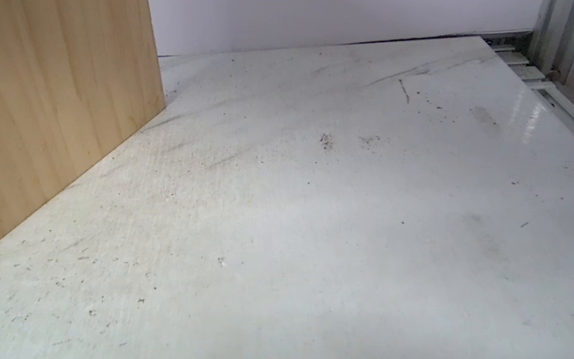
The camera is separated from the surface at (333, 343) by 0.23 m.
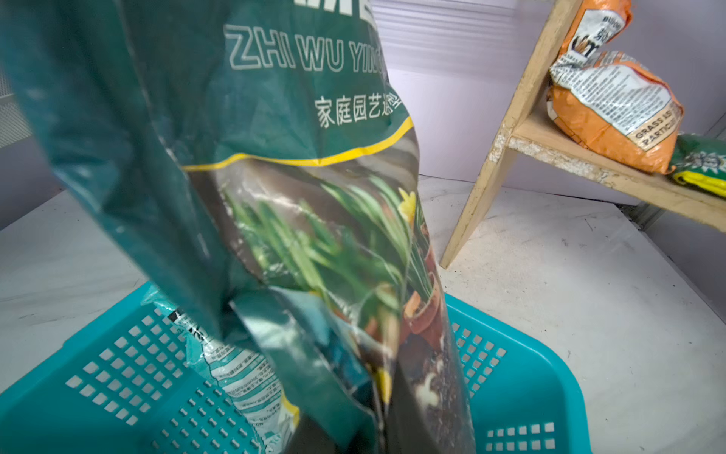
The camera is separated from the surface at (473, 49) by 0.44 m.
